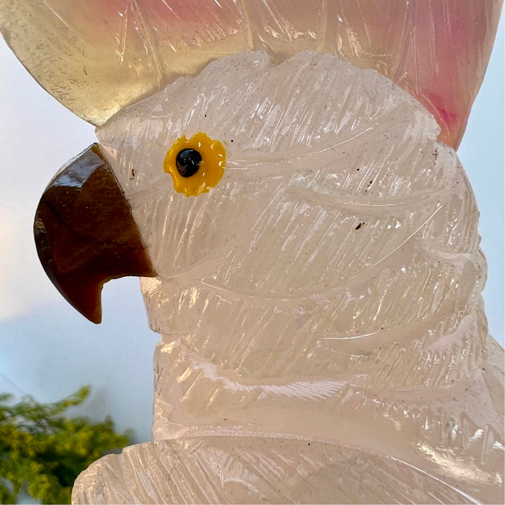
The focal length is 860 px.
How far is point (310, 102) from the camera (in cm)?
15.8
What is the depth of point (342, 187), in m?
0.157
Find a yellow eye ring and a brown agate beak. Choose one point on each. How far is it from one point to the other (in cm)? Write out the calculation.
Yellow eye ring: at (198, 163), depth ≈ 15.7 cm
Brown agate beak: at (87, 233), depth ≈ 16.1 cm
Offset in the image plane ≈ 2.4 cm
Depth offset = 16.1 - 15.7 = 0.4 cm
Distance = sqrt(offset in the image plane^2 + depth offset^2) = sqrt(2.4^2 + 0.4^2) = 2.4 cm
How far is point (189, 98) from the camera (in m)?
0.161
